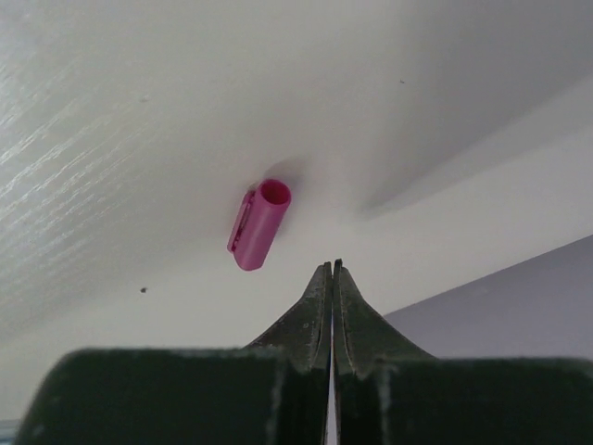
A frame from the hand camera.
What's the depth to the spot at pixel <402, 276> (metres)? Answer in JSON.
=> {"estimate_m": 0.222}
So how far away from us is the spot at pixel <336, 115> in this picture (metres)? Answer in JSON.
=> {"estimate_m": 0.105}
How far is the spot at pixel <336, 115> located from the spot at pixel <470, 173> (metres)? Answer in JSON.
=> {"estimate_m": 0.065}
